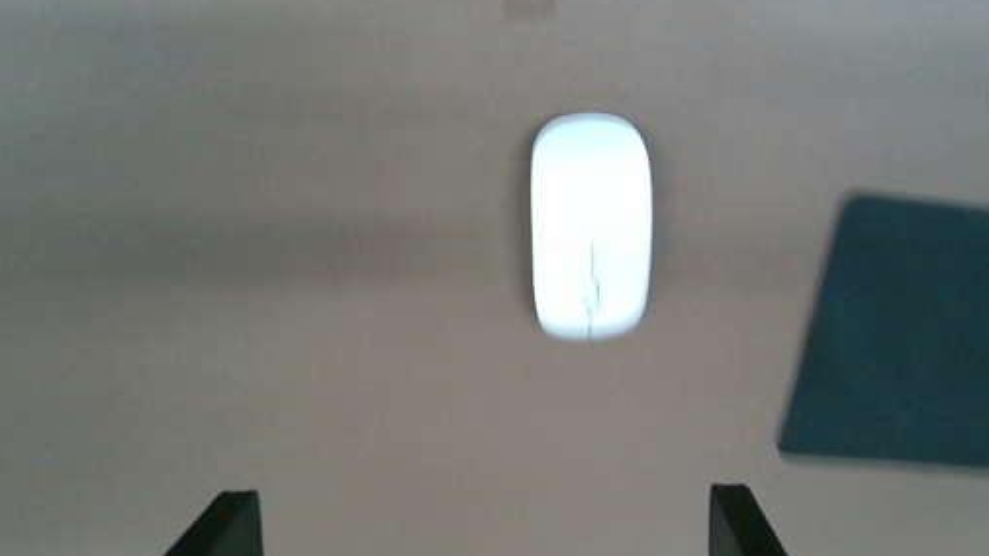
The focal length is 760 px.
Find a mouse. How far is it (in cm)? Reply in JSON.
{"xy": [590, 157], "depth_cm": 36.0}
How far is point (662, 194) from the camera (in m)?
0.386
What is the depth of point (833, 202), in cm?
39.5
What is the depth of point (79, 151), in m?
0.353
